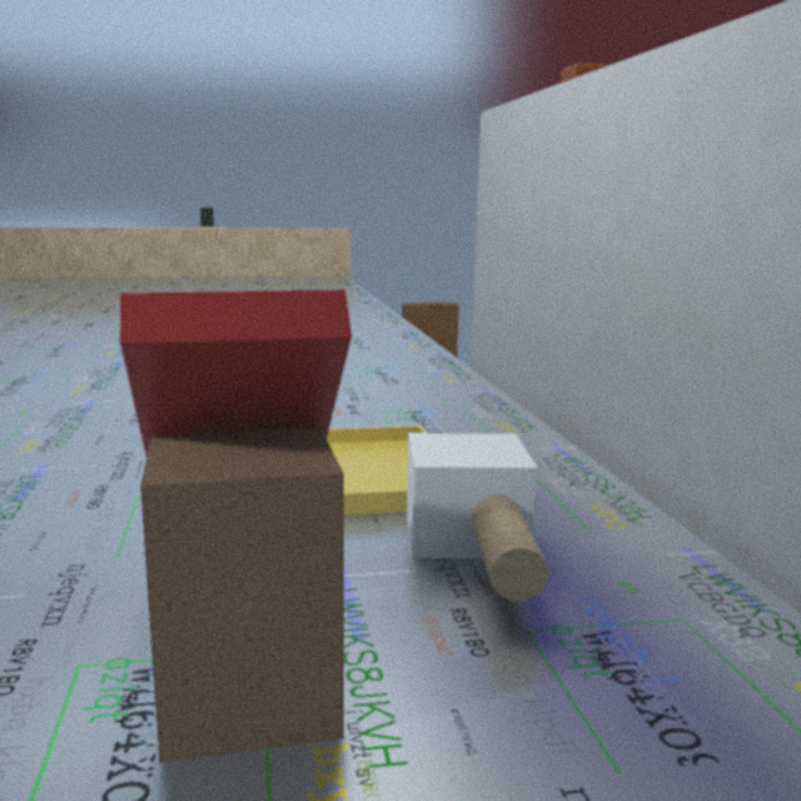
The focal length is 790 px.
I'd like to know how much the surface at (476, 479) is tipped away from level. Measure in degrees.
90
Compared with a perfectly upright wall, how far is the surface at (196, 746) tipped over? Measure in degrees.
0
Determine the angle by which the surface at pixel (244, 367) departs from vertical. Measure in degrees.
48
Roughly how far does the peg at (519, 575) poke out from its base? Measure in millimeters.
66
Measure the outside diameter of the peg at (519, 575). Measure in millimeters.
26
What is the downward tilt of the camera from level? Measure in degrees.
14
